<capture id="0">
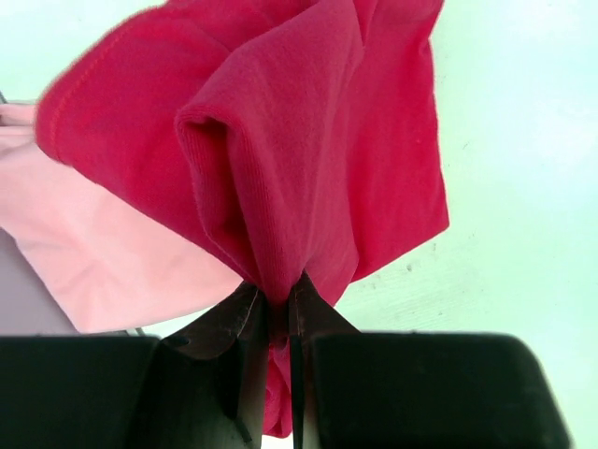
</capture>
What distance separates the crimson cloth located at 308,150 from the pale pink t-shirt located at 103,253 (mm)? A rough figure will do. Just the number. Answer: 273
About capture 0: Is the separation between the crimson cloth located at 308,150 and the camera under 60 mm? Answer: no
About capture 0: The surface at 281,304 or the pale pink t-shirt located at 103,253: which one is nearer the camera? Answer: surface at 281,304
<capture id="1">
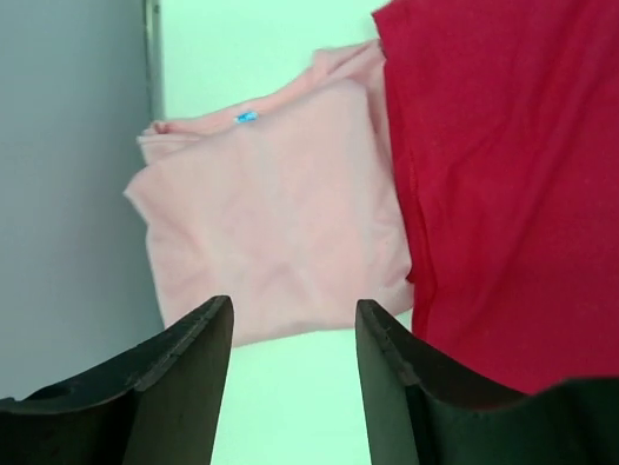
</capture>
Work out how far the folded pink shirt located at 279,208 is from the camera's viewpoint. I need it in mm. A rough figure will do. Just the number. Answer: 379
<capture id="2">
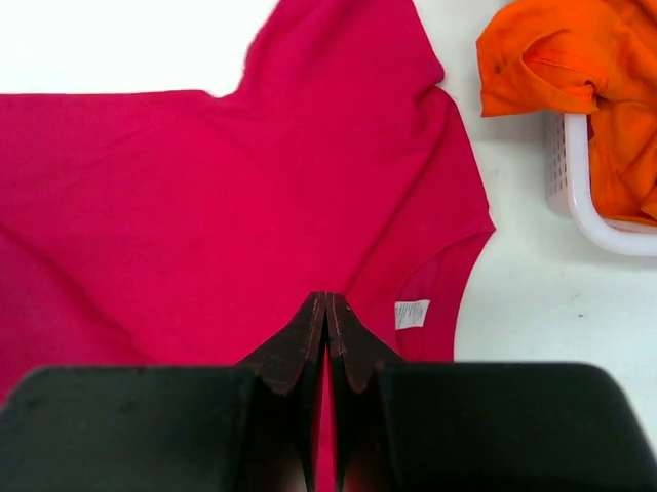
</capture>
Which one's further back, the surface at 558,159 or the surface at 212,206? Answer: surface at 212,206
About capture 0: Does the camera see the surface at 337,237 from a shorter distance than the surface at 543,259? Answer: yes
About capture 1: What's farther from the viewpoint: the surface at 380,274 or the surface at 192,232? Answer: surface at 192,232
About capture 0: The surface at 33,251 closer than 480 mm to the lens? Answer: yes
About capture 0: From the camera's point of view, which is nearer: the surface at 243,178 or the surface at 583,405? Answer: surface at 243,178
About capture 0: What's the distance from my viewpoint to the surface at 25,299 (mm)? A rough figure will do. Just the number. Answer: 331
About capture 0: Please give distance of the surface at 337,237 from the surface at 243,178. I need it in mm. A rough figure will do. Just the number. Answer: 101
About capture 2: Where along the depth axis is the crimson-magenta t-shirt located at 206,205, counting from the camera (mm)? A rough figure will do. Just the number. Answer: 353
